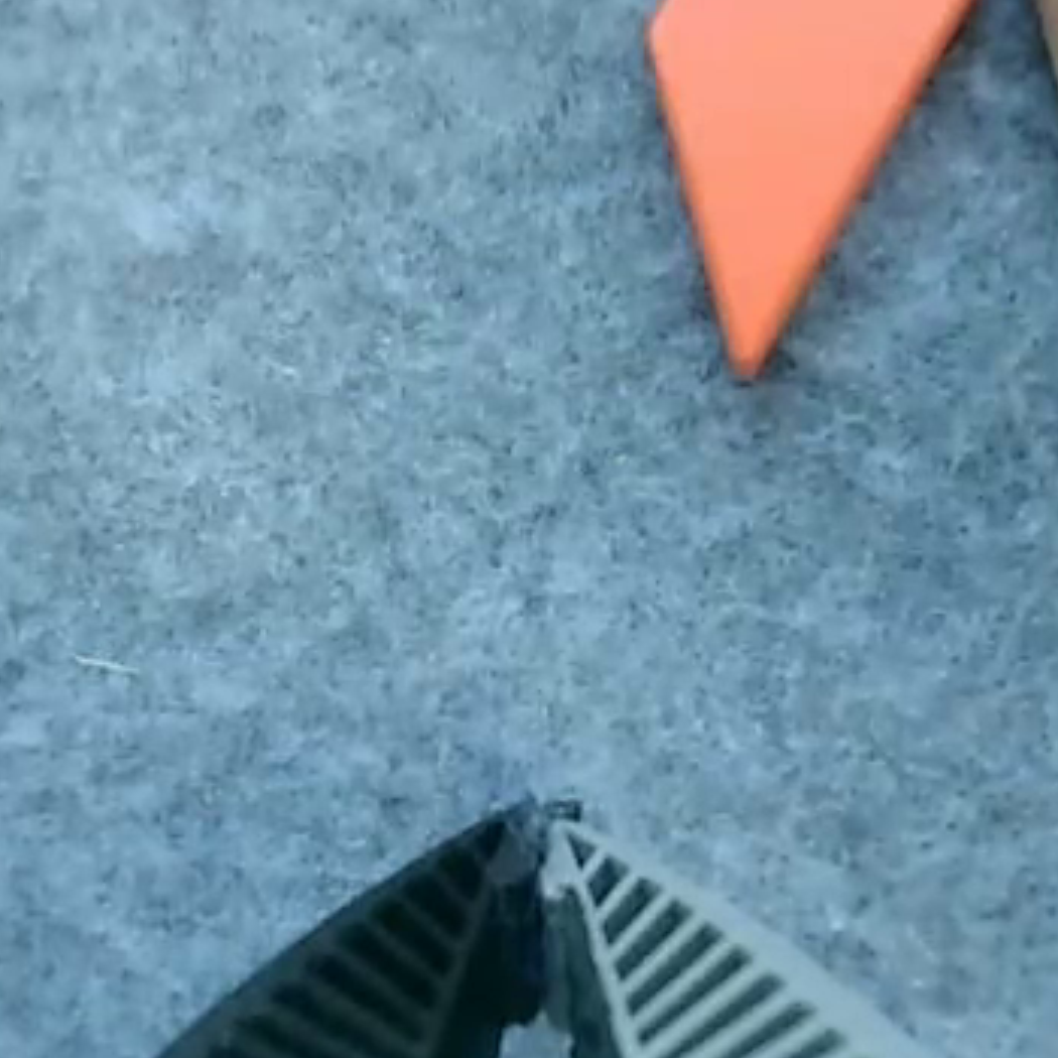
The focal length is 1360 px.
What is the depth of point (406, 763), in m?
0.135
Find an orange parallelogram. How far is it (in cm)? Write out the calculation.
Pixel: (799, 34)
Edges: (655, 20), (880, 151)
Apparent size = √((880 − 655)² + (151 − 20)²) = 260 px
Physical size ≈ 2.4 cm
Distance = focal length × physical size ÷ apparent size = 1360 × 2.4 ÷ 260 = 12.6 cm
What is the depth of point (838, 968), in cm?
12.8
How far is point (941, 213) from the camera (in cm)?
13.4
